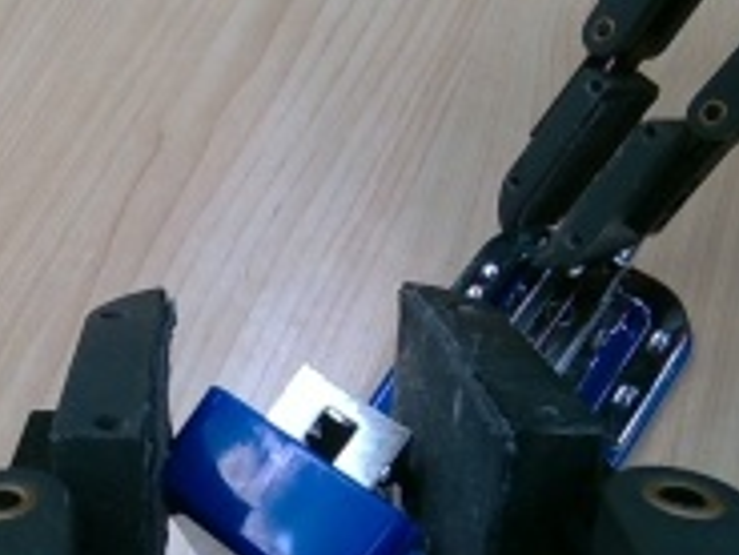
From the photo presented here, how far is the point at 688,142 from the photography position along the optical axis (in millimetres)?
191

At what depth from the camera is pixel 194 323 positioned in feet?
0.789

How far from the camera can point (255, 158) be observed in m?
0.277

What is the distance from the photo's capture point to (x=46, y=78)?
0.975 ft

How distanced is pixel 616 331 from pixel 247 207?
0.109 meters

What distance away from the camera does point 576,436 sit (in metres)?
0.075

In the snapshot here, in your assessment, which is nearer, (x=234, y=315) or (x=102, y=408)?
(x=102, y=408)

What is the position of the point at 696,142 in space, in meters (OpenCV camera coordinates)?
(0.063, -0.026, 0.192)

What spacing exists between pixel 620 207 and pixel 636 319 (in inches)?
1.71

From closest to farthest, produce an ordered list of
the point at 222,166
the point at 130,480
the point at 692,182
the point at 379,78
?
the point at 130,480 → the point at 692,182 → the point at 222,166 → the point at 379,78

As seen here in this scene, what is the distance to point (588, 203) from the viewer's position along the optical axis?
0.668ft

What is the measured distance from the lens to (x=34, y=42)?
30.8cm

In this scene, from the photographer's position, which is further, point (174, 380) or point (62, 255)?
point (62, 255)

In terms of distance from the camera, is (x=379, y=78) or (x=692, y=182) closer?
(x=692, y=182)

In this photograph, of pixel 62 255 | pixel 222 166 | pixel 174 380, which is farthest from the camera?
pixel 222 166

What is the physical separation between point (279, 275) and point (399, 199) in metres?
0.044

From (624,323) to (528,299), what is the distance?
2.4cm

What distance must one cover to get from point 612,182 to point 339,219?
0.088 metres

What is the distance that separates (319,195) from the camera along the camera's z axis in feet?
0.881

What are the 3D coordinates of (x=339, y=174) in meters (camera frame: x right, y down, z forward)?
(-0.010, -0.031, 0.274)

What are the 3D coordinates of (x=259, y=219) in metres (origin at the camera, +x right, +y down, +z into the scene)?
(-0.034, -0.017, 0.263)

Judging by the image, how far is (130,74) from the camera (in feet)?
0.981

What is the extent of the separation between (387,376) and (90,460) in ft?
0.538
